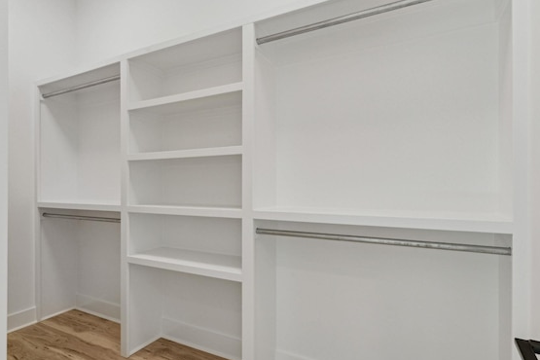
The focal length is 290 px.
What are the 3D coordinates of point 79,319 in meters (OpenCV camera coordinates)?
(-1.64, 1.21, 2.56)

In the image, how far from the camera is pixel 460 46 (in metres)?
1.34

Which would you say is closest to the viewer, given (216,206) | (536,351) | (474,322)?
(536,351)

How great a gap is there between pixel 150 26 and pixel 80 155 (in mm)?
1347

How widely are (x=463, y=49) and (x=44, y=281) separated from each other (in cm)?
346

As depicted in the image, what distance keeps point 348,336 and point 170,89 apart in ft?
6.79

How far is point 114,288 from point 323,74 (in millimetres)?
2428

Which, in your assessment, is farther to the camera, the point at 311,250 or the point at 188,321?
the point at 188,321

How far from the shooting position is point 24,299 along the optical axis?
8.24 feet

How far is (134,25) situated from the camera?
2544mm

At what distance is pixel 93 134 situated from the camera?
2.74 meters

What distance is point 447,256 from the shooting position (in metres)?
1.35

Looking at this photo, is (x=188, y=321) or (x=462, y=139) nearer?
(x=462, y=139)

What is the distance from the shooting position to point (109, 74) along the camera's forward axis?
229 centimetres

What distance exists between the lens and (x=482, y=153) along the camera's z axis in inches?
50.6

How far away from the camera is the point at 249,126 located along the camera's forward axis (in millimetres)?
1560

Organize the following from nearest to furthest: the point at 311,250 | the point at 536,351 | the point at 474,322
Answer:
the point at 536,351
the point at 474,322
the point at 311,250

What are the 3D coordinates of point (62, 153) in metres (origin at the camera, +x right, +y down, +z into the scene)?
(-1.86, -0.24, 2.74)

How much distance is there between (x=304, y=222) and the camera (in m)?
1.54

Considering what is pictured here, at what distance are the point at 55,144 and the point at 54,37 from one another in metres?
0.98

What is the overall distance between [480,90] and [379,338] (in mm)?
1335

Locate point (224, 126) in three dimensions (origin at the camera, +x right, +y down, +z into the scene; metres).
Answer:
(-0.31, -0.36, 2.02)

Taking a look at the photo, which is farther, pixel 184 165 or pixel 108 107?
pixel 108 107
